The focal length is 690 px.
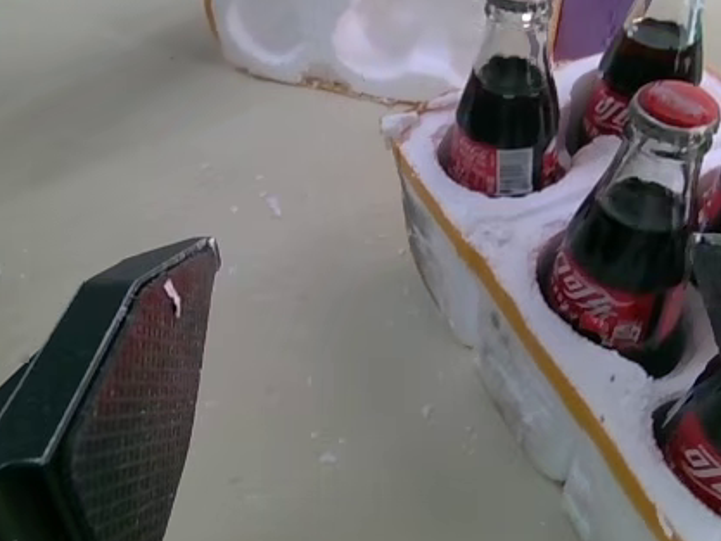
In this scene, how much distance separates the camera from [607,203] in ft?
0.771

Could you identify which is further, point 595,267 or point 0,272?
point 0,272

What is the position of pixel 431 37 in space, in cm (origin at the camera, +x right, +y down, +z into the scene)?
(4.9, -16.0, 45.8)

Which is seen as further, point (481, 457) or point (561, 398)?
point (481, 457)

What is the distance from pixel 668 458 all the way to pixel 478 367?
0.402ft

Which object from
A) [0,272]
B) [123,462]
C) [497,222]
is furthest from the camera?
[0,272]

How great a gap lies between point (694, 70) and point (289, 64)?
314 mm

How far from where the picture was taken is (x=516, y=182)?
0.308 m

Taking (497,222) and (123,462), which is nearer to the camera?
(123,462)

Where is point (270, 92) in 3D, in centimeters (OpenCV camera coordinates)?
(-7.3, -14.4, 54.4)

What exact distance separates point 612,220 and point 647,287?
0.028 m

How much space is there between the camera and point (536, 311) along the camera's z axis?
261mm

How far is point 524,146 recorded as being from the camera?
11.70 inches

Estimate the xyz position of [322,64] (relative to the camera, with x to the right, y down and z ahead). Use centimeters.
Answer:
(-2.9, -15.9, 51.9)

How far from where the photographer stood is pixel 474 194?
308 mm

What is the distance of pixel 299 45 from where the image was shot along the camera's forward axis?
20.21 inches

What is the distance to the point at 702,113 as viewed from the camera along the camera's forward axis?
0.215 m

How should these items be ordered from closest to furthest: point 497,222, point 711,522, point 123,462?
point 123,462 < point 711,522 < point 497,222

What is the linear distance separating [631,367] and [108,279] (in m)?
0.209

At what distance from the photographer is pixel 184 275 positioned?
0.287 feet

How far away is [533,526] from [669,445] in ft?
0.360

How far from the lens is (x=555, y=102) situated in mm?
301

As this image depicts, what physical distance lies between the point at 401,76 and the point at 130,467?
1.504ft
